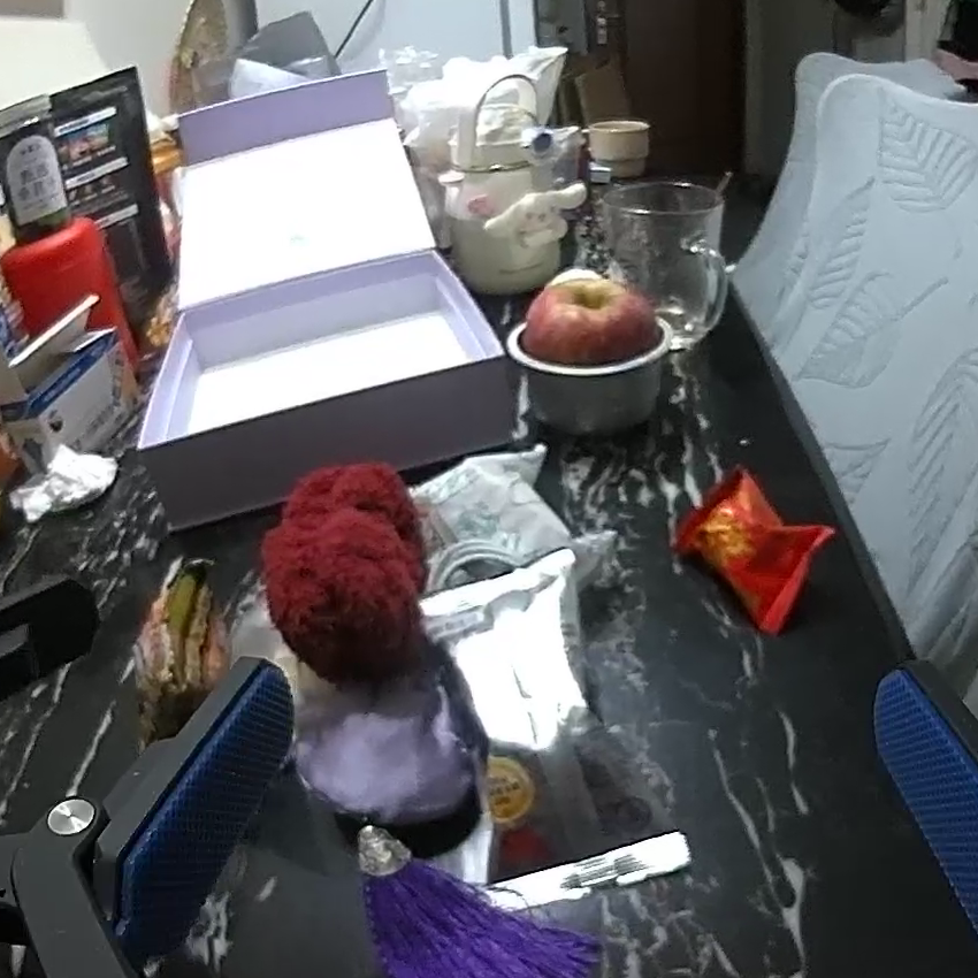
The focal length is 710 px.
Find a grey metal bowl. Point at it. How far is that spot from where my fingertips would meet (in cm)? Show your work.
Where the fingertips would meet: at (590, 649), depth ≈ 12.9 cm
Grey metal bowl: at (577, 398), depth ≈ 39.7 cm
Ahead = object depth − fingertip depth = 39.7 − 12.9 = 26.8 cm
Right of the fingertips ≈ -0.5 cm
Down from the fingertips ≈ -6.8 cm
Straight-line distance = √(ahead² + right² + down²) = √(26.8² + (-0.5)² + (-6.8)²) = 27.7 cm
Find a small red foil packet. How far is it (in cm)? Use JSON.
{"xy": [736, 533], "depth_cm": 31.0}
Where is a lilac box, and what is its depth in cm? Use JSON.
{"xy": [327, 341], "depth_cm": 55.8}
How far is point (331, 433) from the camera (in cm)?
38.2
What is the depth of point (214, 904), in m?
0.194
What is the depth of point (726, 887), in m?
0.204
